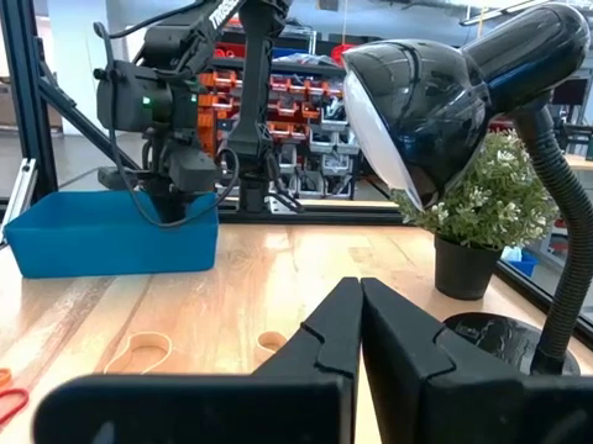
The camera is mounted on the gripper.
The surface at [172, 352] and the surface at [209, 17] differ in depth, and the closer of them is the surface at [172, 352].
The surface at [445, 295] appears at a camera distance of 511 millimetres.
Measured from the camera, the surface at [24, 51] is 626 millimetres away.
